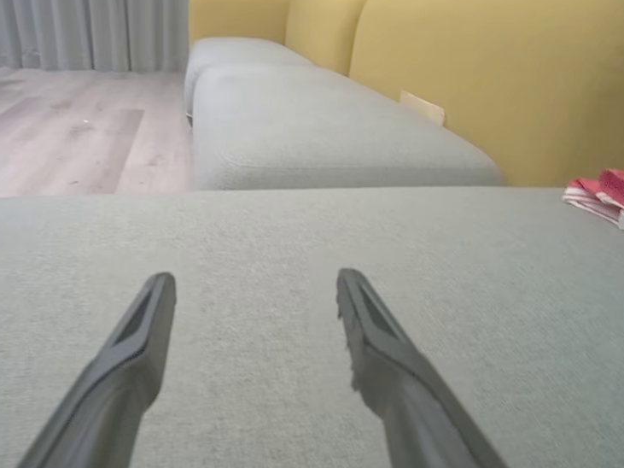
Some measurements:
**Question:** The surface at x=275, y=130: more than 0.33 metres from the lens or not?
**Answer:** Yes.

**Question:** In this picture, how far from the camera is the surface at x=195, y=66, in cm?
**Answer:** 179.5 centimetres.

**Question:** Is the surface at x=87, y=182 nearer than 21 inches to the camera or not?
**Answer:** No.

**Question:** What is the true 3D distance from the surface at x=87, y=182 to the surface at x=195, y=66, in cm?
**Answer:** 76.3 centimetres.

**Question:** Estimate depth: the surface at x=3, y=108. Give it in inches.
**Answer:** 80.6 inches.

